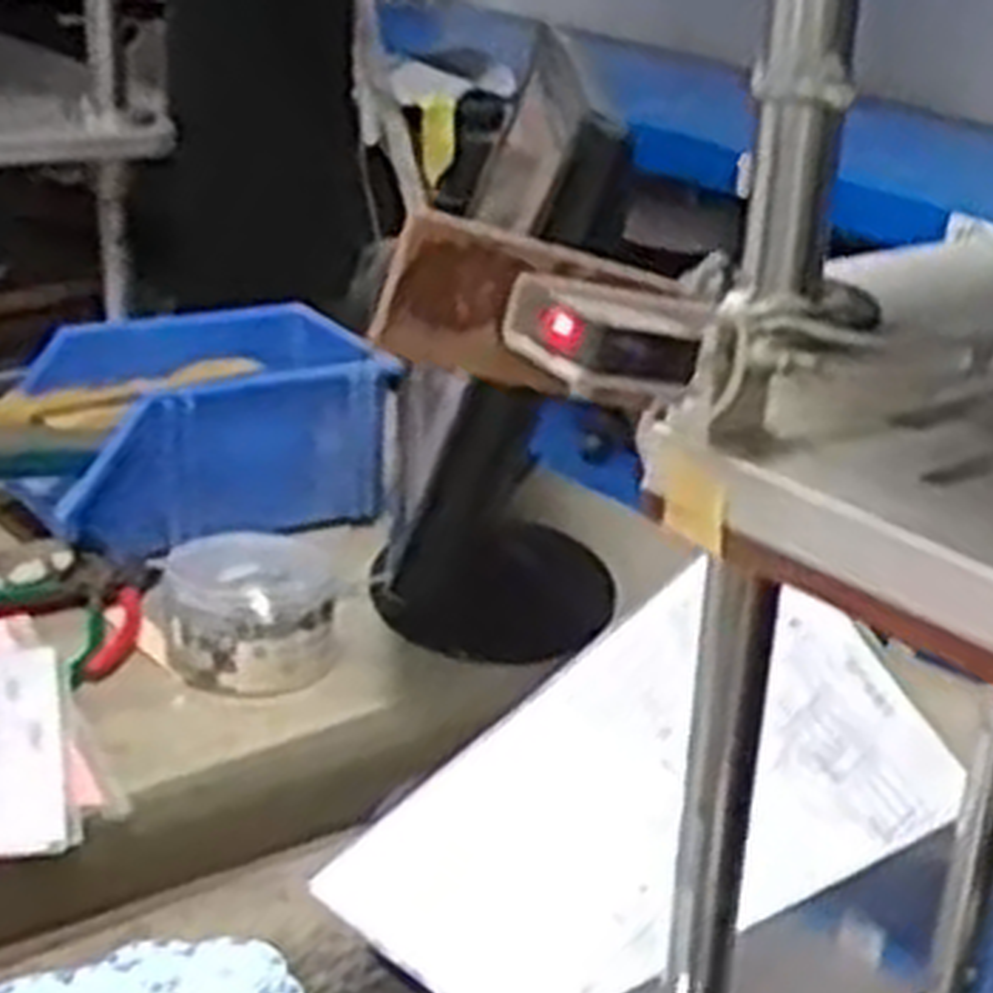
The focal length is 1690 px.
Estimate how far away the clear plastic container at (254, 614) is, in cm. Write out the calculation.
Endpoints: (146, 614), (336, 614)
Physical size: about 11.4 cm
Size in pixels = 336 - 146 = 190 px
Depth = focal length * physical size / size in pixels = 1690 * 11.4 / 190 = 101.4 cm
